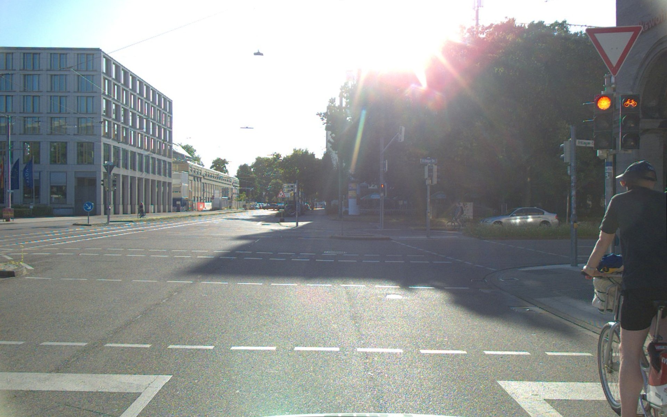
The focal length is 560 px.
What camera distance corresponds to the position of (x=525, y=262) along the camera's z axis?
16231mm

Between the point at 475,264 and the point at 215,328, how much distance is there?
33.2ft

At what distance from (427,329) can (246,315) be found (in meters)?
2.57

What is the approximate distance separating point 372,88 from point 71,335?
44361 mm

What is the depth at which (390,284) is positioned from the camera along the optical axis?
37.7 feet

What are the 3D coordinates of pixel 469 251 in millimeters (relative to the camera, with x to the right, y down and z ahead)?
(4495, 1526, 19250)

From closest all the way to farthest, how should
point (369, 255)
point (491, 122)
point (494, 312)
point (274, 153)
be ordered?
point (494, 312), point (369, 255), point (491, 122), point (274, 153)

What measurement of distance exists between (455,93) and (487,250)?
3023 cm

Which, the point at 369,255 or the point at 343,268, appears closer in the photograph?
the point at 343,268

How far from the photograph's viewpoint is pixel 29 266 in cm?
1329

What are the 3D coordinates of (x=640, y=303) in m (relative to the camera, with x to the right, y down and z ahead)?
(1.94, 0.61, 3.60)

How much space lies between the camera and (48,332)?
679 cm

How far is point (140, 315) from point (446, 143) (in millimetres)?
36851

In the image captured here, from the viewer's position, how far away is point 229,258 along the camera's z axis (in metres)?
16.1

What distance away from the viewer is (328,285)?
11232 millimetres

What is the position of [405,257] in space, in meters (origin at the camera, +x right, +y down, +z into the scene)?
(2.06, 1.55, 17.32)

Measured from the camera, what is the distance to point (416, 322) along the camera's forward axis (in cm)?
781

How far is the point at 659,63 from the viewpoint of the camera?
1308 cm

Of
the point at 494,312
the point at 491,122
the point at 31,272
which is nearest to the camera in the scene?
the point at 494,312

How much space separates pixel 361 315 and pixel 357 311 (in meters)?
0.34

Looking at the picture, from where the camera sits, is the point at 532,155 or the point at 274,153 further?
the point at 274,153

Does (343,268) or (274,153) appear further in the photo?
(274,153)

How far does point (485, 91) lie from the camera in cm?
4366
